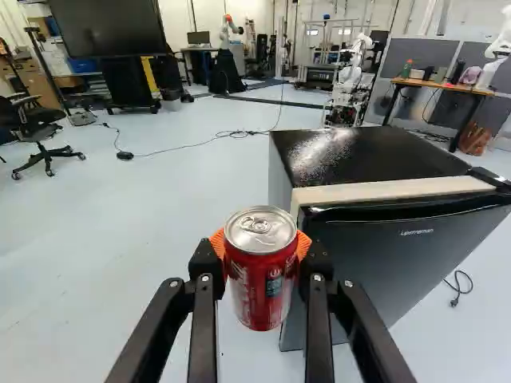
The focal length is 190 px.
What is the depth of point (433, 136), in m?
2.824
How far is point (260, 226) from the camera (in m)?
0.146
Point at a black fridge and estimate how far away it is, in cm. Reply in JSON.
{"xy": [398, 211], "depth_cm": 36.0}
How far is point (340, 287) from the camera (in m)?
0.123
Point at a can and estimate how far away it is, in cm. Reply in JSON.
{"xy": [259, 233], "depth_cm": 14.0}
